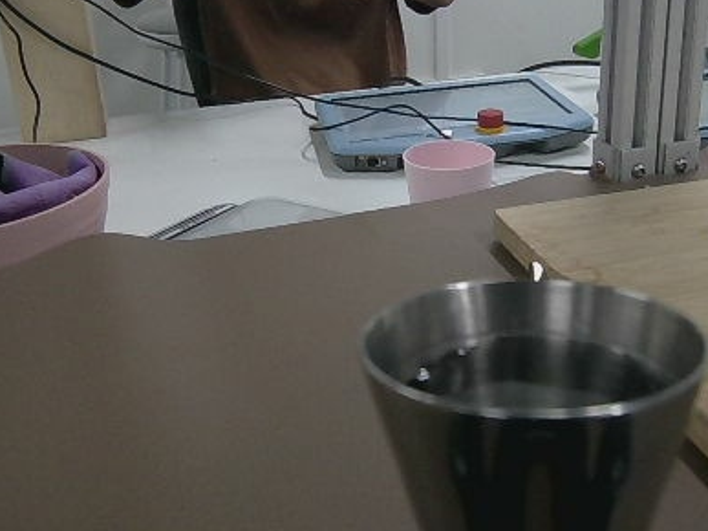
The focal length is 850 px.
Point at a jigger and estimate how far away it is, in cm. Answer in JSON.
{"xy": [525, 445], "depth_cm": 9.7}
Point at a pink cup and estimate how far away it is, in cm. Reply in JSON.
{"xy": [445, 167], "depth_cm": 72.9}
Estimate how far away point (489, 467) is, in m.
0.100
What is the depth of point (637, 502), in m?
0.106
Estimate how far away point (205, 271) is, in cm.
45.7
